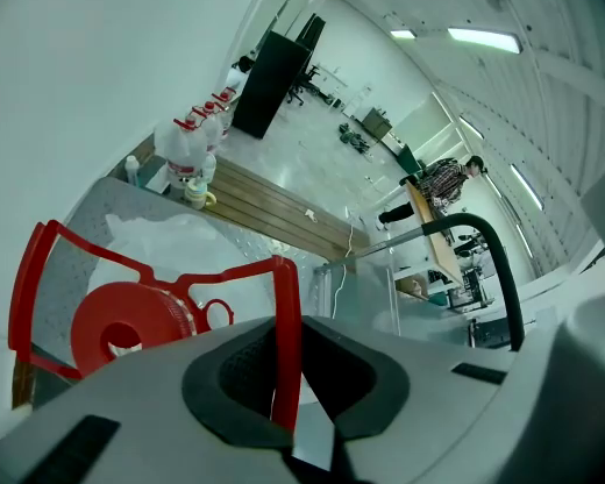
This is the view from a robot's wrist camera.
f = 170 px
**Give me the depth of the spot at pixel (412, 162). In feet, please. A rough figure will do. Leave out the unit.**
17

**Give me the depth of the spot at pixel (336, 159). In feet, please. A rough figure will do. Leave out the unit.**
9

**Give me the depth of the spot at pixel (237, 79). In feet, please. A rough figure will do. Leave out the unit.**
5

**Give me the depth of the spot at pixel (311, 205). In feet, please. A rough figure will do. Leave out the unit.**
5

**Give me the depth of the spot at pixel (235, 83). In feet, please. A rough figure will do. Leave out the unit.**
5

